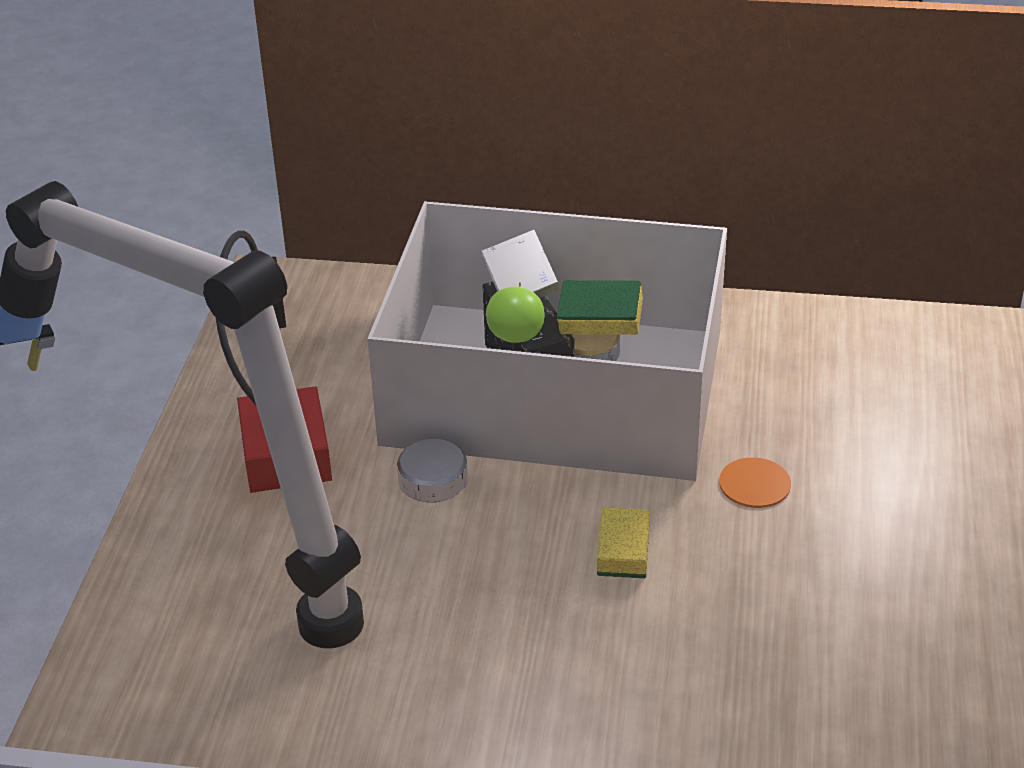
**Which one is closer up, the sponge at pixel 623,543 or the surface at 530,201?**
The sponge at pixel 623,543.

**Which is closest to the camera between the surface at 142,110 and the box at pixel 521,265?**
The box at pixel 521,265.

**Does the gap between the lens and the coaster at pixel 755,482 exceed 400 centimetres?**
No.

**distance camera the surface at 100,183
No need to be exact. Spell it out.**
Four hundred twenty-seven centimetres.

